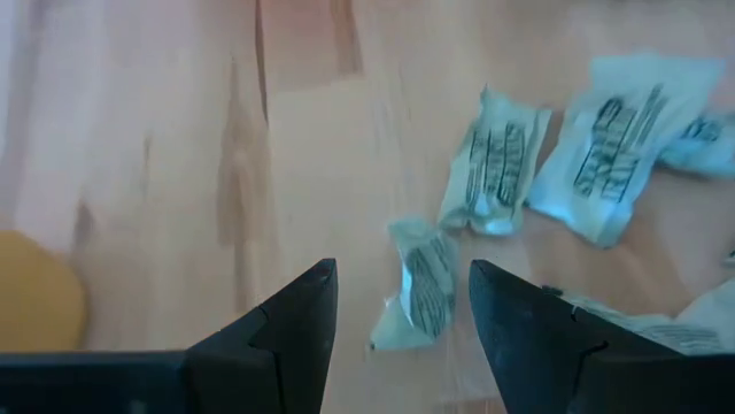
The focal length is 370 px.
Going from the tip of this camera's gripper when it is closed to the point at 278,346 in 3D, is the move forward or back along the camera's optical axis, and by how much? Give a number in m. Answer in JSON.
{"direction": "back", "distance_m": 0.050}

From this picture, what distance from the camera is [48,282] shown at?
0.418ft

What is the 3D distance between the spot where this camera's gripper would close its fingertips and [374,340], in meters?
0.029

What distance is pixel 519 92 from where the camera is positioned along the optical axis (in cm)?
14.4

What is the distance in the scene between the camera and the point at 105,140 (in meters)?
0.166

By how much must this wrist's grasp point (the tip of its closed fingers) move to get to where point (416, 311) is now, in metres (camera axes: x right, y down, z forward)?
(0.004, 0.013, 0.010)

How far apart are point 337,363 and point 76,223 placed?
4.94 inches

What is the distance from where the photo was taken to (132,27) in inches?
7.30

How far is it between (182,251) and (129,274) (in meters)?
0.023

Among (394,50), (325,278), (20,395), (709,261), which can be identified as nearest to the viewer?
(20,395)

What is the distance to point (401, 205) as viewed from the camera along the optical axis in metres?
0.137

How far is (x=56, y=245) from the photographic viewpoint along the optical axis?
15.3cm

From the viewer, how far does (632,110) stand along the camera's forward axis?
0.108 m

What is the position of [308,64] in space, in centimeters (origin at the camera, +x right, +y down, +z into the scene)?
(-2.7, -6.4, 16.3)

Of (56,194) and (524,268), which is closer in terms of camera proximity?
(524,268)

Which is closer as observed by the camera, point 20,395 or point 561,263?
point 20,395

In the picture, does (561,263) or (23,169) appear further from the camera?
(23,169)

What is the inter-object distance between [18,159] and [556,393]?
0.228 meters

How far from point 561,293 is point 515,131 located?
5.7 centimetres

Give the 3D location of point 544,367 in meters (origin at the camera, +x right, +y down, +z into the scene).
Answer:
(0.032, 0.029, 0.068)

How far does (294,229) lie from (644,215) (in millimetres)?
121

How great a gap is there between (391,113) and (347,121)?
1.8cm

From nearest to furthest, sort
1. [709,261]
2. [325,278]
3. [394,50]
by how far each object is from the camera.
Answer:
1. [325,278]
2. [709,261]
3. [394,50]

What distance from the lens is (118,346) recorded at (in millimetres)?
135

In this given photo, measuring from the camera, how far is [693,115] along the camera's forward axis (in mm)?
100

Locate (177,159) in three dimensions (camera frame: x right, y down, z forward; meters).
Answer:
(-0.082, -0.022, 0.157)

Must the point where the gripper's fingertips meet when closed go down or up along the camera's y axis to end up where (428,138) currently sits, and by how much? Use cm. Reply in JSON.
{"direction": "up", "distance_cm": 4.7}
